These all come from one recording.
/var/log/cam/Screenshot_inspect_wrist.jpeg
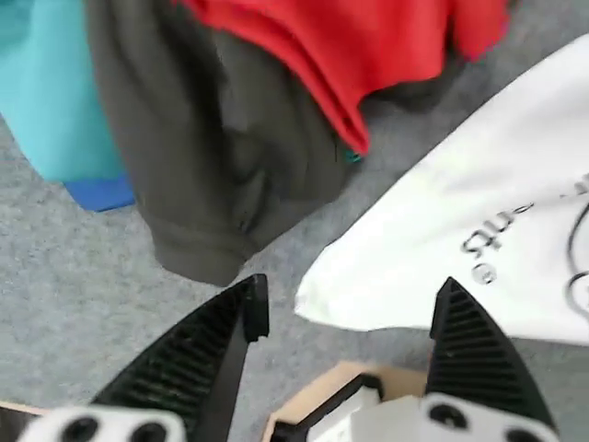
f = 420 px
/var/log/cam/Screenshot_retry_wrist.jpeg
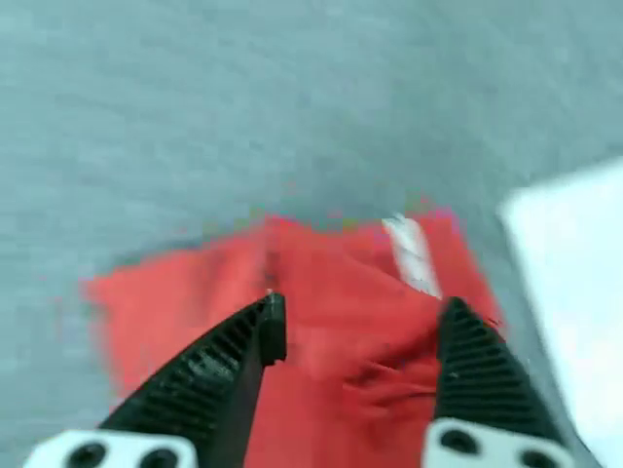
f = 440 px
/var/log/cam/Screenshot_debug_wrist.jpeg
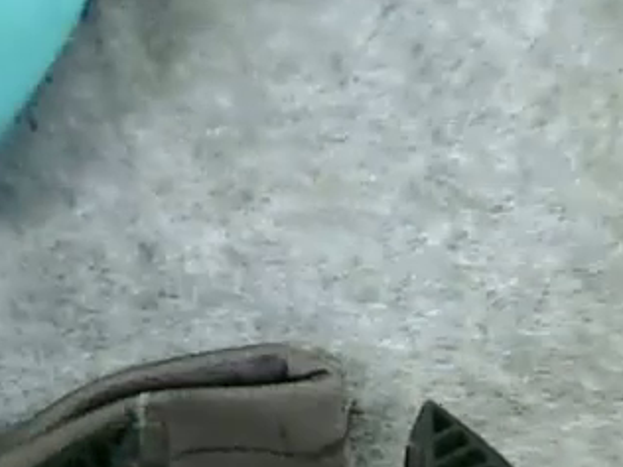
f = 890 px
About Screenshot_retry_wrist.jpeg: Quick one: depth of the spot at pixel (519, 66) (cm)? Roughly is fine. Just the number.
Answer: 24
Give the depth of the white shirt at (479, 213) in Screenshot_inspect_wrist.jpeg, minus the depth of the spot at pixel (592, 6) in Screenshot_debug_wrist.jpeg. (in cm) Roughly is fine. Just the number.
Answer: 11
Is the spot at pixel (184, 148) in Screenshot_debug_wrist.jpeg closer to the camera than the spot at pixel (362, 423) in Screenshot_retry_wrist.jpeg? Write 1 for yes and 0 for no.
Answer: 1
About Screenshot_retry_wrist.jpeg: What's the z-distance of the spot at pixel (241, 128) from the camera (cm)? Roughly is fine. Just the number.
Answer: 21
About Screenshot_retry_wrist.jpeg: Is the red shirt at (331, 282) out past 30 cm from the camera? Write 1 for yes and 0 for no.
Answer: 0
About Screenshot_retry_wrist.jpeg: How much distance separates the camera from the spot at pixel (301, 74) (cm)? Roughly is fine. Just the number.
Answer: 22
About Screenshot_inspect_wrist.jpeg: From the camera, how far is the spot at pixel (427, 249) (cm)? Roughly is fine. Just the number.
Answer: 23
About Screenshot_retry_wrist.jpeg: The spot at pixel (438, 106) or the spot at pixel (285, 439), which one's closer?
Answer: spot at pixel (285, 439)
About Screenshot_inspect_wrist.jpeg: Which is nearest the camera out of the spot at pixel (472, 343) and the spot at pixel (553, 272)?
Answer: spot at pixel (472, 343)
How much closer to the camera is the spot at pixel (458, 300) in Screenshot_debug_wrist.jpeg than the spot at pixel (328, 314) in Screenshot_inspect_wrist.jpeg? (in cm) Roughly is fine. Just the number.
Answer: 11
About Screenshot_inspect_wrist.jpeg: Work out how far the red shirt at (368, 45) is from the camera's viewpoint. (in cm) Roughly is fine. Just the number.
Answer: 18
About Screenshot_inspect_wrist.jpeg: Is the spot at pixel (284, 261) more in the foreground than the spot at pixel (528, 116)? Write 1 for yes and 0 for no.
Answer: 0
